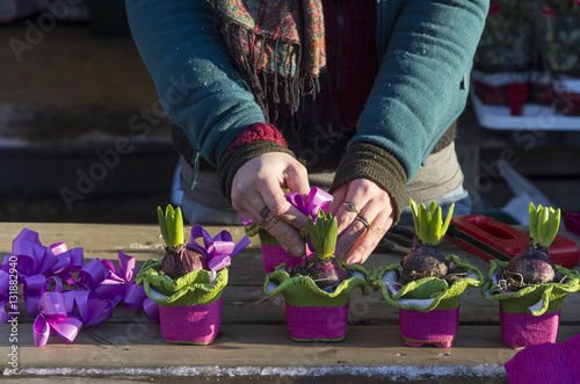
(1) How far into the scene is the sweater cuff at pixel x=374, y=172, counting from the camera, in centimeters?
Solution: Roughly 124.9 cm
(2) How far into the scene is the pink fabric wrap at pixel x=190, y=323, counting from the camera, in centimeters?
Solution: Roughly 114.7 cm
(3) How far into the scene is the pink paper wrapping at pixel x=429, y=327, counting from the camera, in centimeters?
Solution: Roughly 114.3 cm
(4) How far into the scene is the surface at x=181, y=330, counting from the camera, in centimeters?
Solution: Roughly 115.0 cm
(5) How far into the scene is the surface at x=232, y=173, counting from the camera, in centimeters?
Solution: Roughly 127.2 cm
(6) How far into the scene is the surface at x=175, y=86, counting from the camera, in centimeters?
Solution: Roughly 137.8 cm
